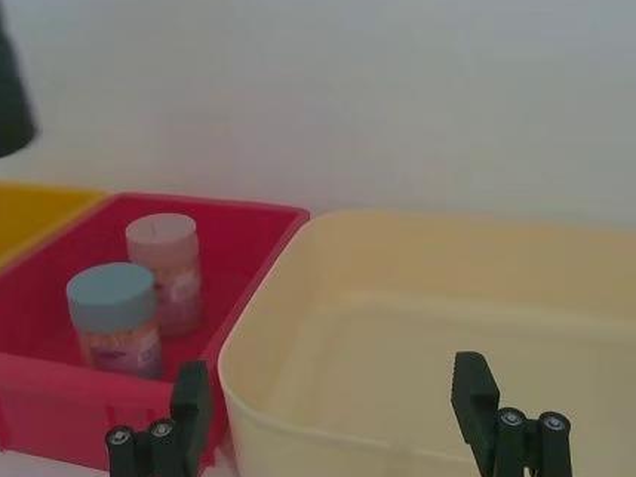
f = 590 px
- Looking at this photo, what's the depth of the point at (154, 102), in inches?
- roughly 19.9 inches
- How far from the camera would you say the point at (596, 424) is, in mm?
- roughly 339 millimeters
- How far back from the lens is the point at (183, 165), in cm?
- roughly 52.9 centimeters
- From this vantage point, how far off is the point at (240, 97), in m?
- roughly 0.481 meters
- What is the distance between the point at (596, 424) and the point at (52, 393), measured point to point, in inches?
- roughly 11.7 inches
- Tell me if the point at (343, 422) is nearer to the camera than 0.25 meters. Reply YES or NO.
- NO
